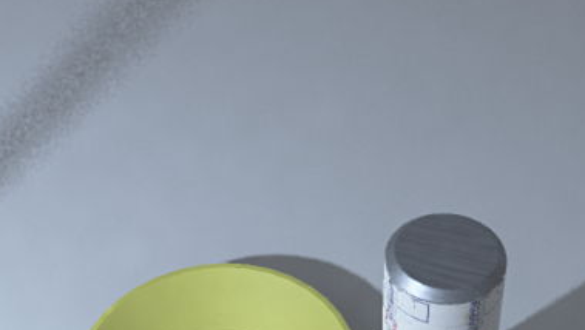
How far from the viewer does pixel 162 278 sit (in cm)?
71.2

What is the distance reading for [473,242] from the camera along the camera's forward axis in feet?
1.875

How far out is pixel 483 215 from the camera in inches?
30.30

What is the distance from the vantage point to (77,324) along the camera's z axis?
72.0 cm
